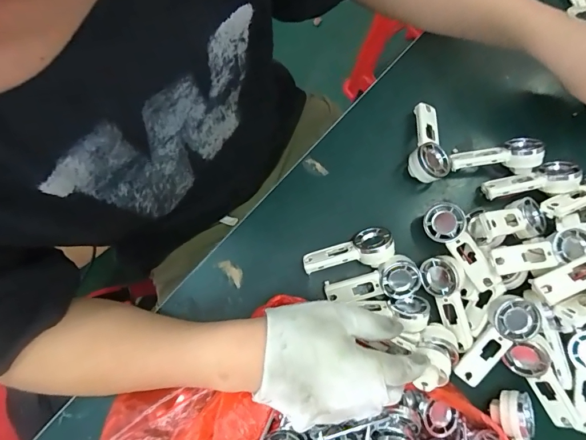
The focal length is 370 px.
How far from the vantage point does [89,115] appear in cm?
28.1

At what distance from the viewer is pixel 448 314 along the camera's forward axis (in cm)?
36.9

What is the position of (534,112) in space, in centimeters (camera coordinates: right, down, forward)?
(29.3, -13.0, 45.3)

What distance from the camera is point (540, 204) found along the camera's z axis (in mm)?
386

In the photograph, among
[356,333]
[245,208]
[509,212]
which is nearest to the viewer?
[356,333]

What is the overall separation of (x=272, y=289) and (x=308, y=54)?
3.904ft

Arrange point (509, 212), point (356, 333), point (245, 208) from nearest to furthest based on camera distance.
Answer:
point (356, 333) → point (509, 212) → point (245, 208)

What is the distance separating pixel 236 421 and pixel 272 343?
0.093 metres

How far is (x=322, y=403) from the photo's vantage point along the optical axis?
274 mm

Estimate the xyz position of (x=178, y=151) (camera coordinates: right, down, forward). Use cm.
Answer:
(-13.1, -7.9, 42.7)

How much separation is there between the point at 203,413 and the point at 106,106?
26.4 centimetres

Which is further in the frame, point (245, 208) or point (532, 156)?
point (245, 208)

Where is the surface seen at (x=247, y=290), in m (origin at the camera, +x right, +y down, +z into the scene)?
(-0.049, 0.074, 0.395)

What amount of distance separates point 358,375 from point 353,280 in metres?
0.116

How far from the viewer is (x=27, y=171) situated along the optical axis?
25.8 centimetres

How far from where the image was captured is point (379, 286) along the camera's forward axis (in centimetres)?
37.0

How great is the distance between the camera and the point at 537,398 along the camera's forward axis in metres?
0.362

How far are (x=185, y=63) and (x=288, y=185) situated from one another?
0.539 ft

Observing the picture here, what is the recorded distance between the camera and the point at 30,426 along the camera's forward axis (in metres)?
0.591

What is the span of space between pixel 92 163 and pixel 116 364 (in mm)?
175

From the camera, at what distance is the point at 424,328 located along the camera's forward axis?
359mm

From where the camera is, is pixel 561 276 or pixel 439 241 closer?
pixel 561 276

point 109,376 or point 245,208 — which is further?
point 245,208
